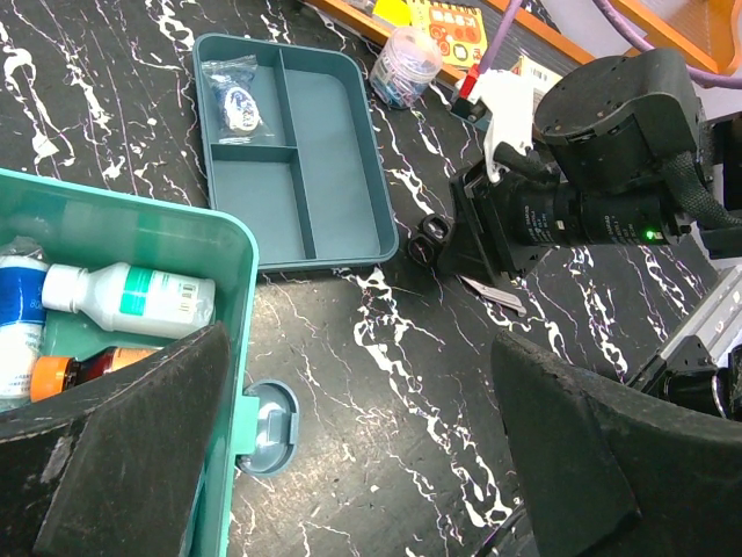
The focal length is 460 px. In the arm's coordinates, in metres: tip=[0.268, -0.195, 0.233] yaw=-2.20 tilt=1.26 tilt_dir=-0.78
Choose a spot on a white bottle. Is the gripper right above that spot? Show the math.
White bottle: at (128, 298)
Going straight down, the gripper lands at: (272, 381)
Gap right in the picture ≈ -0.080 m
Gap up in the picture ≈ 0.053 m
Picture right, in the arm's axes = (cos(yaw), sin(yaw)) = (cos(-2.20), sin(-2.20)) = (-0.589, -0.808)
Picture up, in the arm's axes = (-sin(yaw), cos(yaw)) = (0.808, -0.589)
Move = gap right * picture right + gap up * picture up = -0.080 * (-0.589, -0.808) + 0.053 * (0.808, -0.589) = (0.090, 0.033) m
Target = tip + move = (0.268, -0.195) + (0.090, 0.033) = (0.358, -0.162) m
Length of the move = sqrt(0.090^2 + 0.033^2) = 0.096 m
Lined up (within 0.02 m)? 0.096 >= 0.02, so no
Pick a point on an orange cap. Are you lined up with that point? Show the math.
Orange cap: at (48, 377)
Going straight down, the gripper lands at: (272, 381)
Gap right in the picture ≈ -0.114 m
Gap up in the picture ≈ 0.002 m
Picture right, in the arm's axes = (cos(yaw), sin(yaw)) = (cos(-2.20), sin(-2.20)) = (-0.589, -0.808)
Picture up, in the arm's axes = (-sin(yaw), cos(yaw)) = (0.808, -0.589)
Move = gap right * picture right + gap up * picture up = -0.114 * (-0.589, -0.808) + 0.002 * (0.808, -0.589) = (0.069, 0.091) m
Target = tip + move = (0.268, -0.195) + (0.069, 0.091) = (0.337, -0.104) m
Length of the move = sqrt(0.069^2 + 0.091^2) = 0.114 m
Lined up (within 0.02 m)? 0.114 >= 0.02, so no
